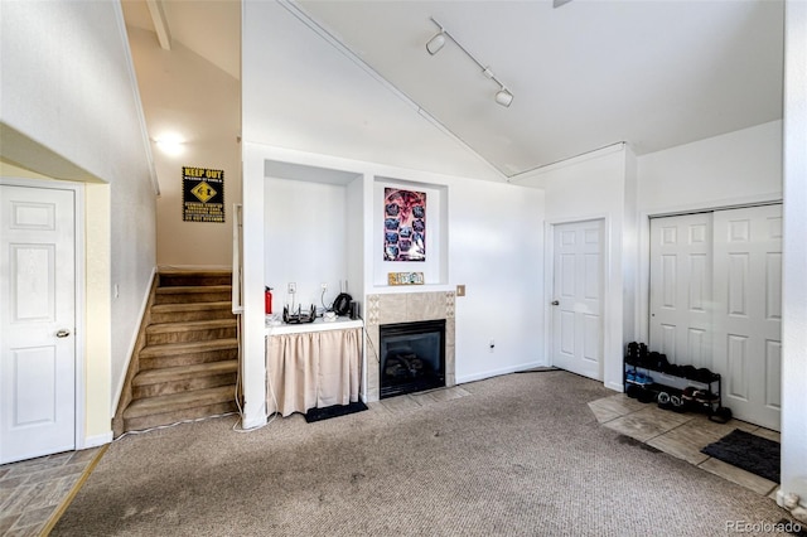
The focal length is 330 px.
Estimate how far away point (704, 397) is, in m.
3.277
